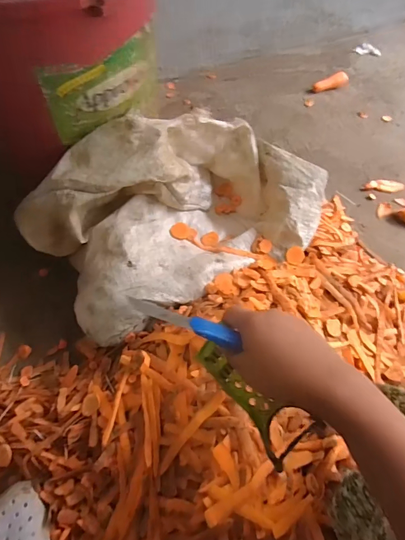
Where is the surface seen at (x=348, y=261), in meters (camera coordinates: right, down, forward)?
(0.316, -0.018, 0.821)

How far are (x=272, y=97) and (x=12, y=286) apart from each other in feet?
3.271

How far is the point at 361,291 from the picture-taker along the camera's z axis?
771mm

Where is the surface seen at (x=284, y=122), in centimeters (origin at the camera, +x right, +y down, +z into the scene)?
(26.2, -47.3, 119.4)

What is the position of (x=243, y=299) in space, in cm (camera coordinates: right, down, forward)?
(7.4, 5.4, 69.2)

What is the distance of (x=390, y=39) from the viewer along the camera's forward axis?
1.521 m

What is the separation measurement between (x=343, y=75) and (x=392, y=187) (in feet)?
1.553

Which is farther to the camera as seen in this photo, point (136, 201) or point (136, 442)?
point (136, 201)

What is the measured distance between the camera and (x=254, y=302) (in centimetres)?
68.3

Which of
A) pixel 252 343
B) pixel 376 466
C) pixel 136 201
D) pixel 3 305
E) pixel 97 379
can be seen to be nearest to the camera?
pixel 376 466

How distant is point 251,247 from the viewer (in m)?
0.801

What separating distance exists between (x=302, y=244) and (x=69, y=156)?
499 mm

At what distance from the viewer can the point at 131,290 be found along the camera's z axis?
2.254 feet

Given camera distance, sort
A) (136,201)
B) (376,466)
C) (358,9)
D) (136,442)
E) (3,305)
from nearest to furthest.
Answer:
(376,466) < (136,442) < (136,201) < (3,305) < (358,9)

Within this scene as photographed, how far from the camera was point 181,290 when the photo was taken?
71.9 cm

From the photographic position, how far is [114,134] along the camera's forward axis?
2.281 feet

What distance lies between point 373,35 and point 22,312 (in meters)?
1.694

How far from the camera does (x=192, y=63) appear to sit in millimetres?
1252

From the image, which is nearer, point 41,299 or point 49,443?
point 49,443

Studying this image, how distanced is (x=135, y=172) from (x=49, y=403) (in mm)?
445

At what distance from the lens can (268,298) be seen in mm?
711

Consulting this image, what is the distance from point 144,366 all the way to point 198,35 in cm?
108.4

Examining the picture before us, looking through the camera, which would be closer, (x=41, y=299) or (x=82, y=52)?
(x=82, y=52)
